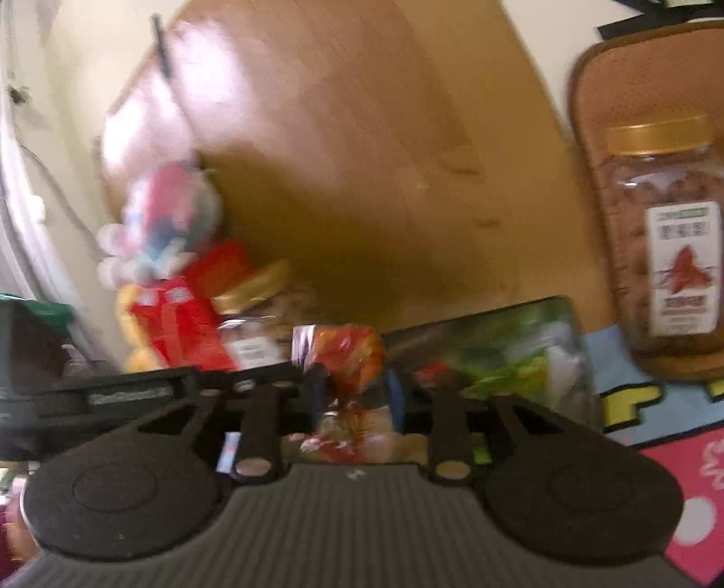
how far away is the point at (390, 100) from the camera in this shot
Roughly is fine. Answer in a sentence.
The depth is 28 centimeters.
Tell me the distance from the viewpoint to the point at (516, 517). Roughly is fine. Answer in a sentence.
The point at (516, 517) sits about 4 centimeters away.
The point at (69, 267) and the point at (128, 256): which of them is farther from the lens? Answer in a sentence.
That would be the point at (69, 267).
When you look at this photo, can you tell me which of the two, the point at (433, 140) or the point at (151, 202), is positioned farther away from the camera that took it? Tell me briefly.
Farther: the point at (151, 202)
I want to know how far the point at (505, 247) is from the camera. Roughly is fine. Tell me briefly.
Around 31 centimeters.
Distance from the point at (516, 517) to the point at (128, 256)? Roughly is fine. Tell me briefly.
Roughly 51 centimeters.
